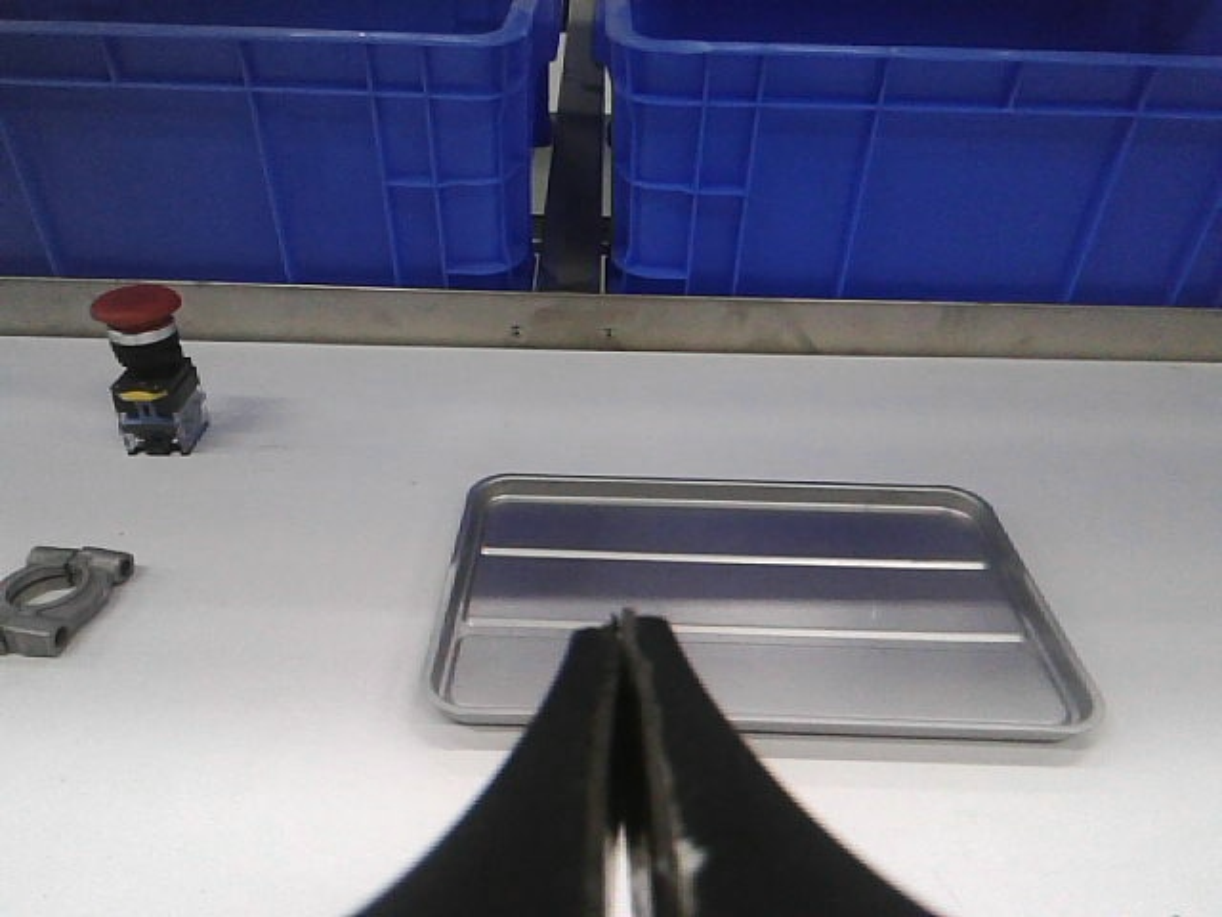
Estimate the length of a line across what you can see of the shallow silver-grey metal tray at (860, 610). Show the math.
Physical size ≈ 23.5 cm
Opposite edges: (448, 597), (1051, 615)
Size in the image = √((1051 - 448)² + (615 - 597)²) = 603 px
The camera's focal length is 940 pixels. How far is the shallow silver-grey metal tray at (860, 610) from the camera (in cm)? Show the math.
Depth = focal length × physical size / size in the image = 940 × 23.5 / 603 = 36.6 cm
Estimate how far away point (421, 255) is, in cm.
55.7
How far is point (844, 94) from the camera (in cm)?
49.4
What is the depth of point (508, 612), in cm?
37.0
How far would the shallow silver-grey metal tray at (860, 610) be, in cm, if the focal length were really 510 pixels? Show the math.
Depth = focal length × physical size / size in the image = 510 × 23.5 / 603 = 19.9 cm
